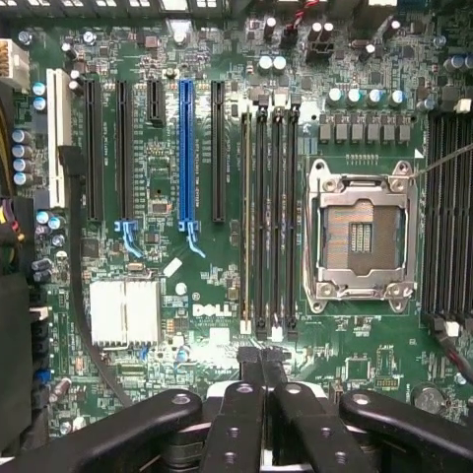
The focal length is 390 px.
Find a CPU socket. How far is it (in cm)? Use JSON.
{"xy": [359, 232], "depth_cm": 26.1}
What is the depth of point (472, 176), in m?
0.260
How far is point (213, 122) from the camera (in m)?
0.252
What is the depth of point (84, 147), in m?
0.257
